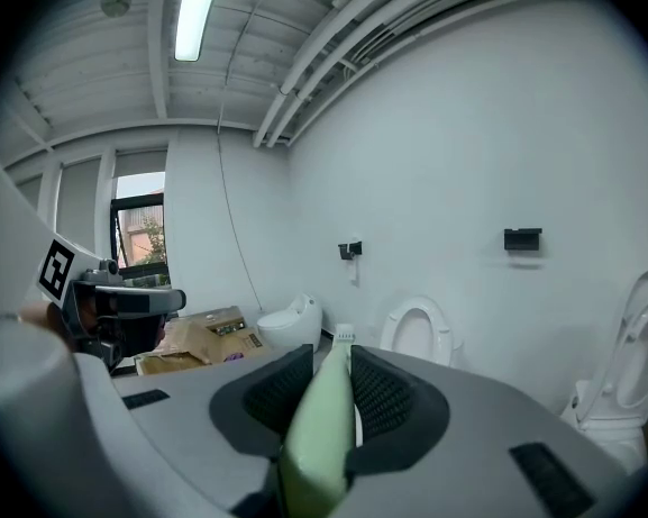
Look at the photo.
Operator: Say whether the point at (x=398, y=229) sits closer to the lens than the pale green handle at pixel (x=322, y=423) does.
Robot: No
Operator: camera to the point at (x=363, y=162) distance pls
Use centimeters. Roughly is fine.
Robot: It's roughly 124 cm from the lens.
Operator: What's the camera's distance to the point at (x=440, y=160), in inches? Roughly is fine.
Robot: The depth is 31 in.
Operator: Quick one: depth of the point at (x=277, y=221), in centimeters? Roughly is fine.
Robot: Depth: 220 cm.
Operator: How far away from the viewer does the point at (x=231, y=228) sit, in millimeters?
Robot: The camera is 1889 mm from the point at (x=231, y=228).
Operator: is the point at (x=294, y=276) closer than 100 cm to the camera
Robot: No
